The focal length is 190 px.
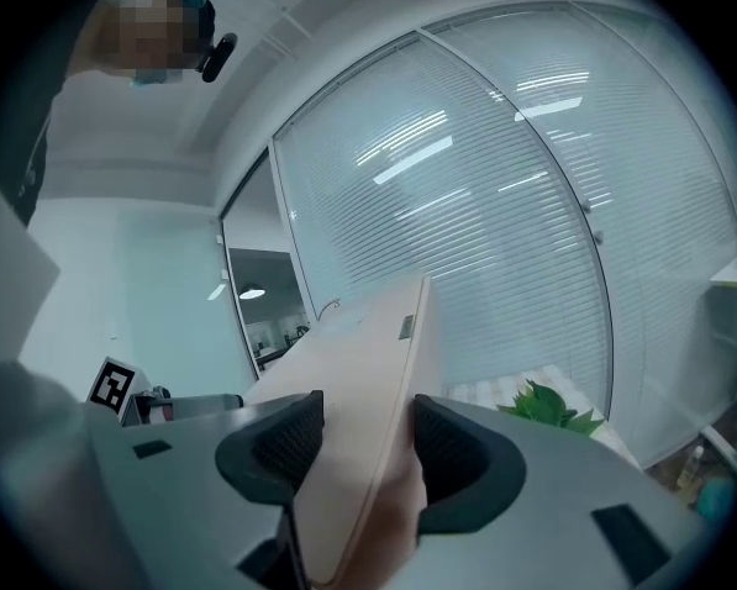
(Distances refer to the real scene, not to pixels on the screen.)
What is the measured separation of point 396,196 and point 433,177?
14.9cm

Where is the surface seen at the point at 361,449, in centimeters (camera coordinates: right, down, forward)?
(-0.3, 7.9, 7.8)

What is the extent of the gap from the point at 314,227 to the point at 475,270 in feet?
2.320

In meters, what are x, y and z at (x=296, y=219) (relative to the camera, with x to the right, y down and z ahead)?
(-0.366, -0.394, 0.892)

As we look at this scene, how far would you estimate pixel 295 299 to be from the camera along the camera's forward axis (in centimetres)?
326.0

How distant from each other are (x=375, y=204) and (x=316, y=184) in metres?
0.364

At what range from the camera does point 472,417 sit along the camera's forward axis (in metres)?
0.061

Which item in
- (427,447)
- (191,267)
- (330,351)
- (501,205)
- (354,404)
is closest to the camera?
(427,447)

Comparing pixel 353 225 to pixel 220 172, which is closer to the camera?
pixel 353 225

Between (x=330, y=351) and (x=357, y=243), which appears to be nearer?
(x=330, y=351)

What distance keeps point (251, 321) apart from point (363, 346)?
3308 millimetres

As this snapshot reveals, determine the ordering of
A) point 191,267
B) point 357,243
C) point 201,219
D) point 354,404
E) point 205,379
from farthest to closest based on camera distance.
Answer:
point 201,219 > point 191,267 > point 205,379 > point 357,243 > point 354,404

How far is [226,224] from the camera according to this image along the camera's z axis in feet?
4.747

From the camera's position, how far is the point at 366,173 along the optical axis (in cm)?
69.6

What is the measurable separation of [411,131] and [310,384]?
0.864 m

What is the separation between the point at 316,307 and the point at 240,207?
4.777 feet

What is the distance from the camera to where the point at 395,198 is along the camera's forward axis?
64.8 centimetres

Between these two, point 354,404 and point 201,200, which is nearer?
point 354,404

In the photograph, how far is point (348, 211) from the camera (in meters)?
0.747

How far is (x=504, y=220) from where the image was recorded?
0.482 metres

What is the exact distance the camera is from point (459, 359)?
1.888ft

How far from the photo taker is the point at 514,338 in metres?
0.489

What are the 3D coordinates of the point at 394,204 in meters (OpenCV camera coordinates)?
(0.096, -0.336, 0.653)
